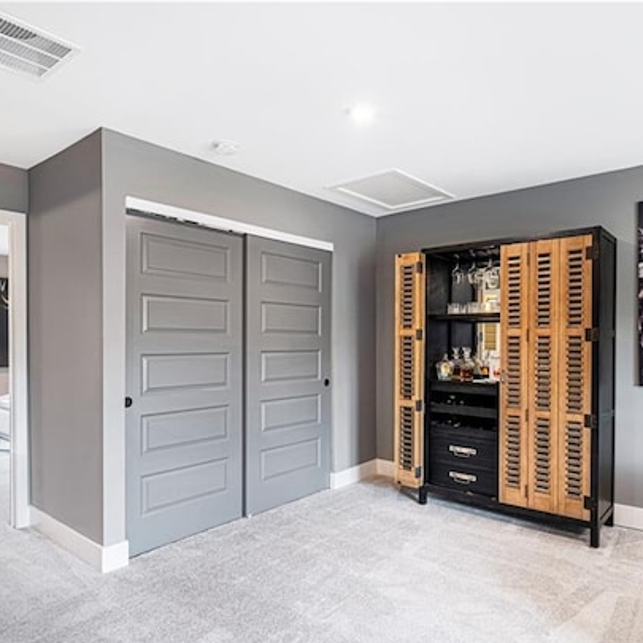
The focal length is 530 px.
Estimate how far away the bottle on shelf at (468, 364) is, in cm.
417.2
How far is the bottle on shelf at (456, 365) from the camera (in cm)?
419.5
